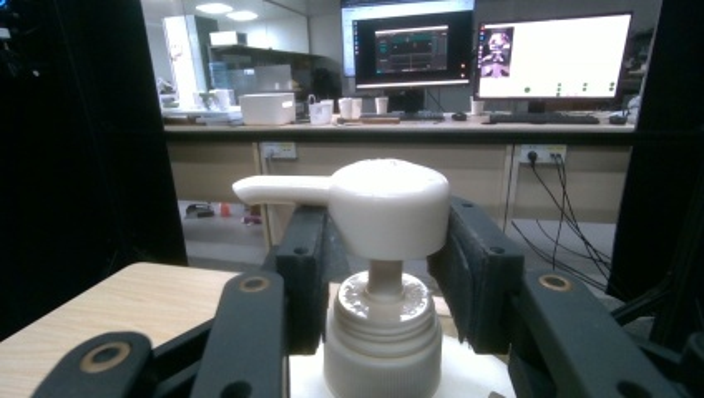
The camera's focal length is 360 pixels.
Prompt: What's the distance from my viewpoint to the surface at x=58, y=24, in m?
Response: 1.167

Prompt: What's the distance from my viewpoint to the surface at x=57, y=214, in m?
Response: 1.299

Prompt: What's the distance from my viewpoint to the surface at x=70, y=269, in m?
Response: 1.362

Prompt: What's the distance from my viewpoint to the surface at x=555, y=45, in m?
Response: 1.559

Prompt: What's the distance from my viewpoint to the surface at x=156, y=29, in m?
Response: 4.016

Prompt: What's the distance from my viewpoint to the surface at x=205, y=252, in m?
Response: 2.102

